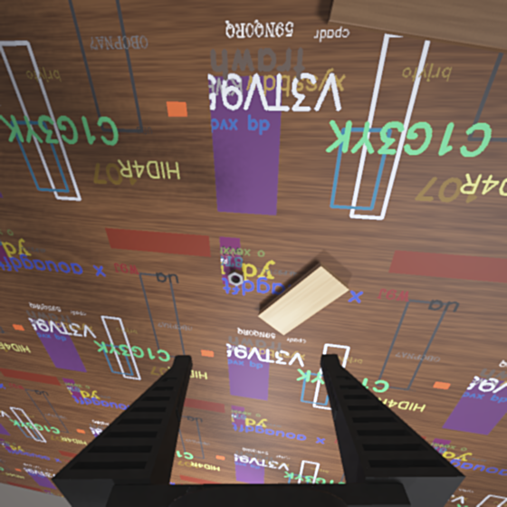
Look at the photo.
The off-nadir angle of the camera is 32°.
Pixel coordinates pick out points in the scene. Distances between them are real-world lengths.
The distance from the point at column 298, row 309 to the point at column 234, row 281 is 2.5 inches.
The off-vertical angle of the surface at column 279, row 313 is 90°.
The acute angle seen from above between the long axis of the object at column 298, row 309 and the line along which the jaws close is 50°.
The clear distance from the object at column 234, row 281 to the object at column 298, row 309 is 1.4 inches.
